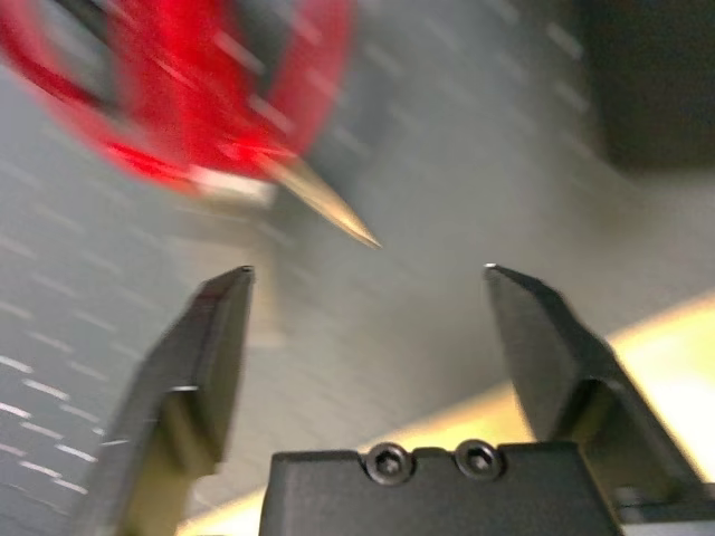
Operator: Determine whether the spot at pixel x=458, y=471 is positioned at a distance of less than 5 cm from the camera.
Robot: no
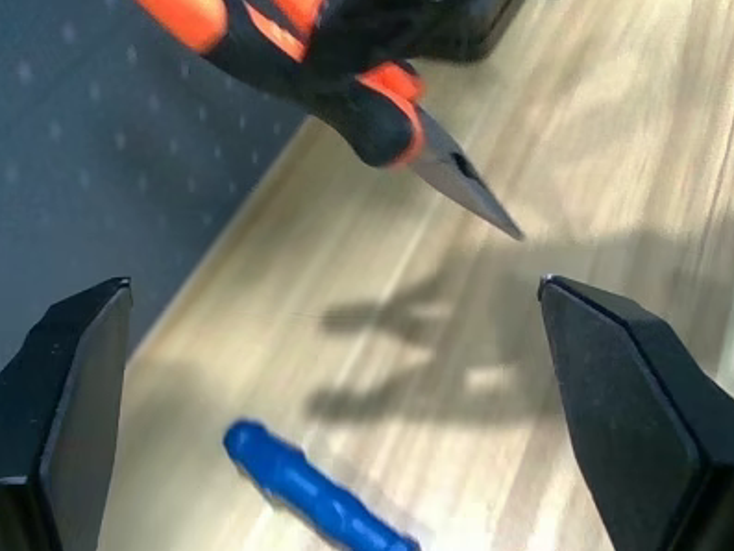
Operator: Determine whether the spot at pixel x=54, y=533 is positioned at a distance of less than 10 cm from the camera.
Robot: yes
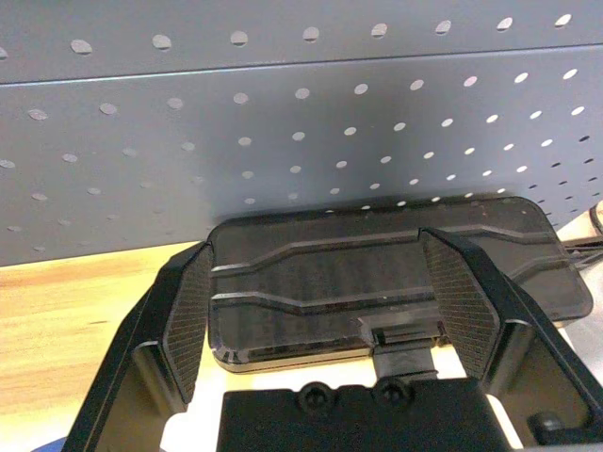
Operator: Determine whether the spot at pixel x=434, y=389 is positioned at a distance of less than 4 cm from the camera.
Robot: no
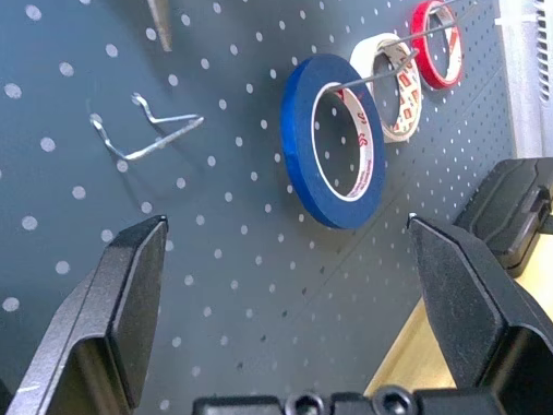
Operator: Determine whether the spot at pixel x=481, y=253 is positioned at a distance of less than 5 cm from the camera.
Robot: no
